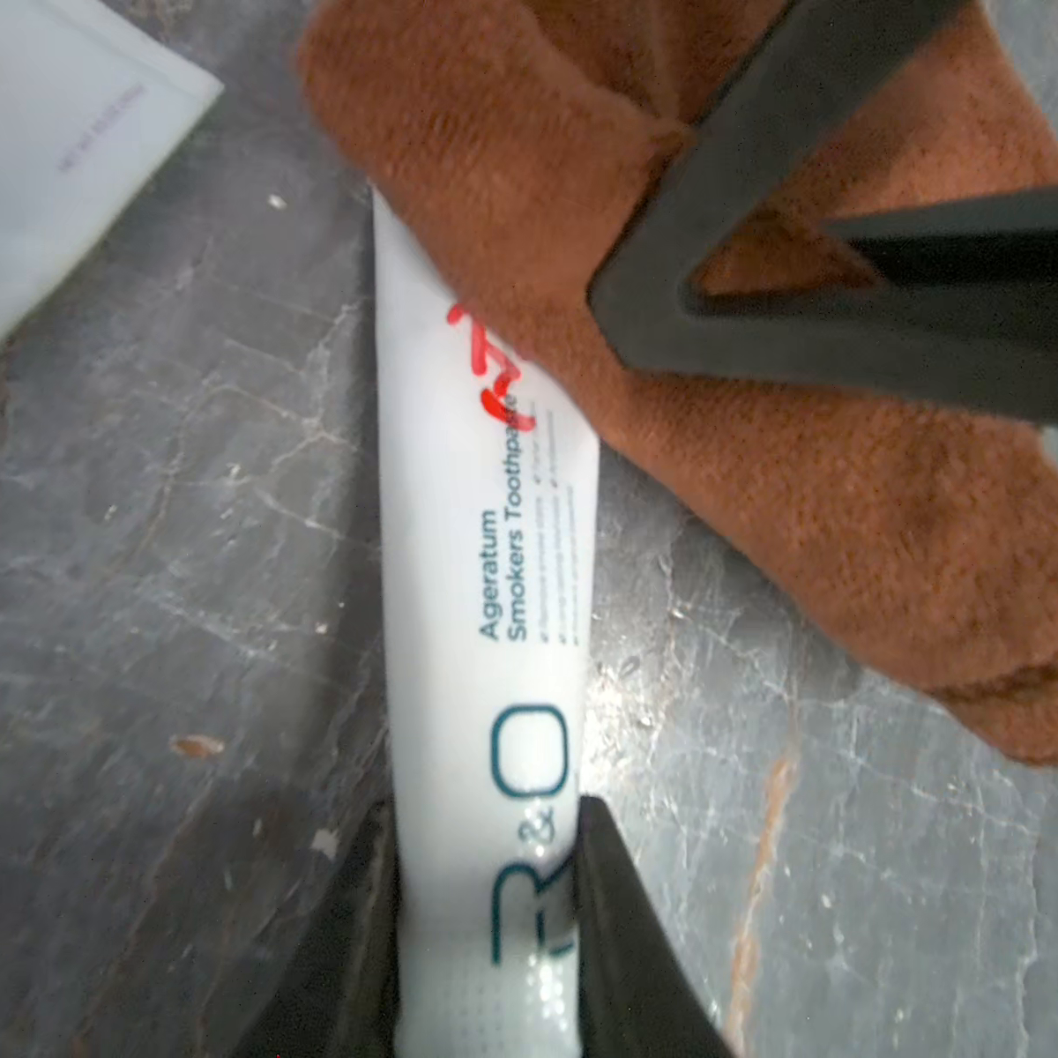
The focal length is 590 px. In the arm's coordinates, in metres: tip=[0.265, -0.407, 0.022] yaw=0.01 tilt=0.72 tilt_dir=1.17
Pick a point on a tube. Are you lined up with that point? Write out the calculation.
Tube: pixel (483, 567)
Going straight down, the gripper lands at: (482, 850)
Offset right in the image ≈ -0.004 m
Offset up in the image ≈ 0.042 m
Image right, in the arm's axes = (cos(yaw), sin(yaw)) = (cos(0.01), sin(0.01)) = (1.000, 0.010)
Image up, in the arm's axes = (-sin(yaw), cos(yaw)) = (-0.010, 1.000)
Move = offset right × image right + offset up × image up = -0.004 × (1.000, 0.010) + 0.042 × (-0.010, 1.000) = (-0.004, 0.042) m
Goal = tip + move = (0.265, -0.407) + (-0.004, 0.042) = (0.261, -0.365) m
Length of the move = √((-0.004)² + 0.042²) = 0.042 m
Lined up (within 0.02 m)? 0.042 ≥ 0.02, so no
